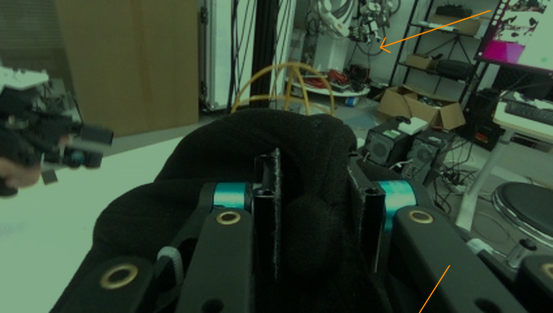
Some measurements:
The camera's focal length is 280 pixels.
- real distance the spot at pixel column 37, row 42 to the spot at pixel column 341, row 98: 8 ft
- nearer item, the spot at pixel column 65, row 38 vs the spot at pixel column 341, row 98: The spot at pixel column 65, row 38
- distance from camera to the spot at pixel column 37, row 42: 6 ft
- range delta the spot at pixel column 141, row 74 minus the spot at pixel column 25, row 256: 4 ft
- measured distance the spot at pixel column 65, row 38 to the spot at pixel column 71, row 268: 5 ft
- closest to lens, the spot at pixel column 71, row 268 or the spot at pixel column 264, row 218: The spot at pixel column 264, row 218
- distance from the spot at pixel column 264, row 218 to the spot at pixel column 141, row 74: 6 ft
